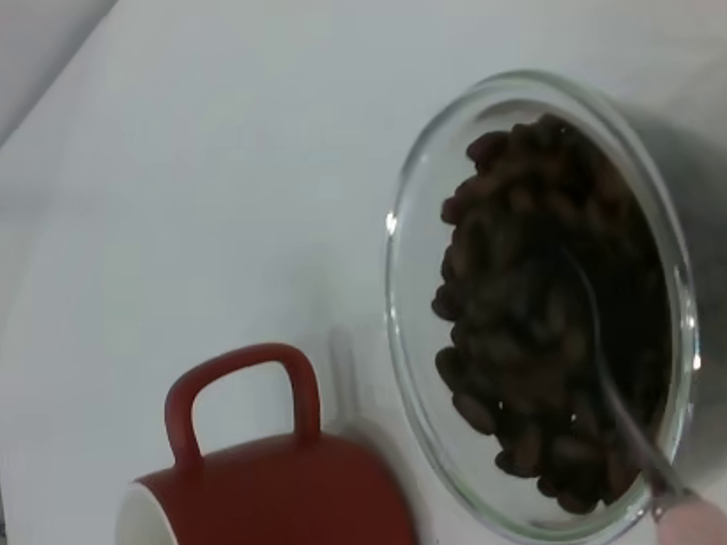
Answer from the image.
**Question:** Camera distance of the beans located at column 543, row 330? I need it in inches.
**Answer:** About 8.3 in.

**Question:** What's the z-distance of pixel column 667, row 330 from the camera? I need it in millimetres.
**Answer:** 188 mm.

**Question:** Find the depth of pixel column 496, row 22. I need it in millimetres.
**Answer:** 318 mm from the camera.

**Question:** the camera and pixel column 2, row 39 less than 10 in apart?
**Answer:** no

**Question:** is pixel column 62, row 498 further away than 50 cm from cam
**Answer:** yes

